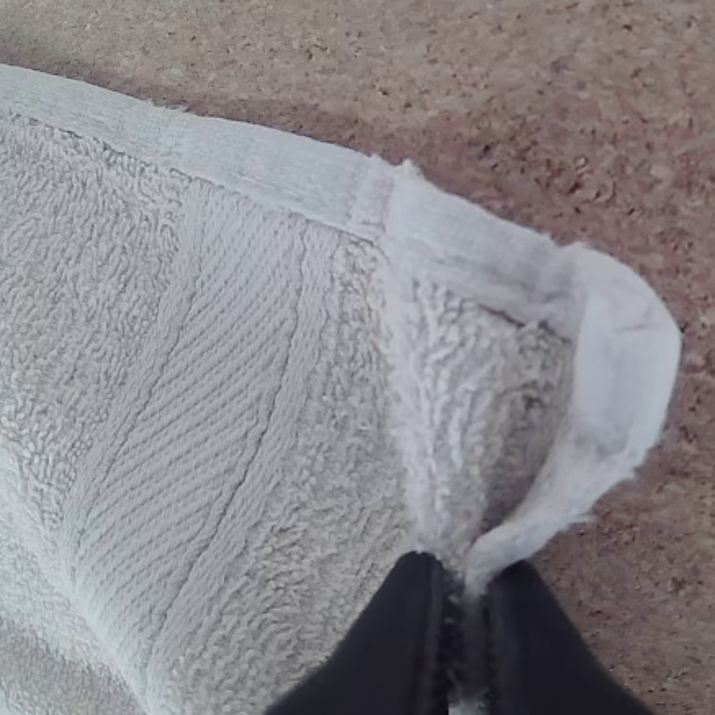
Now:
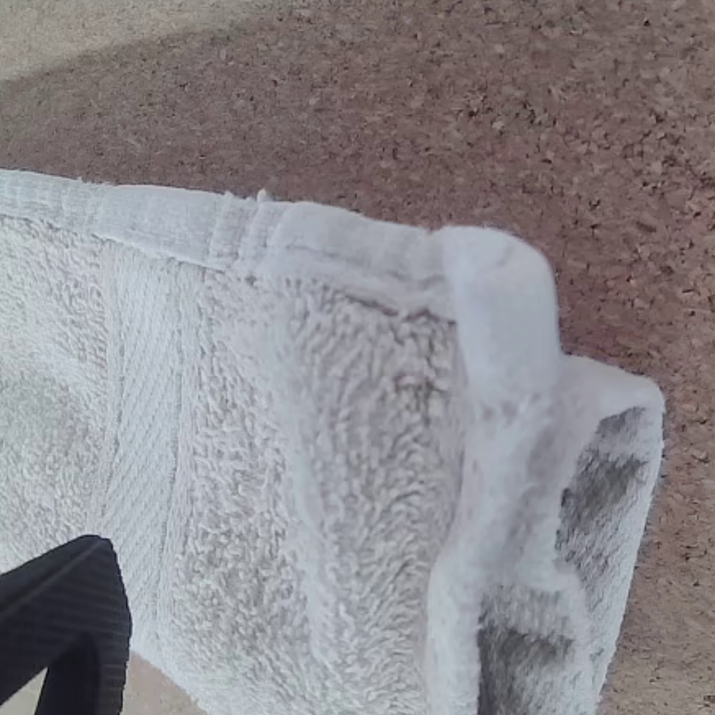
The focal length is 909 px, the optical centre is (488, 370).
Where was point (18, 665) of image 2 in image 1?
on the gripper
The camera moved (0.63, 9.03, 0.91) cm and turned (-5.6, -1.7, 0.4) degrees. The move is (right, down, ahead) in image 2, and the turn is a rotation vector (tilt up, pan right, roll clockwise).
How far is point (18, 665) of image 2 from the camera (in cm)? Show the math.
In image 1: it moves with the camera, so can't triangulate
Depth ≈ 7.1 cm
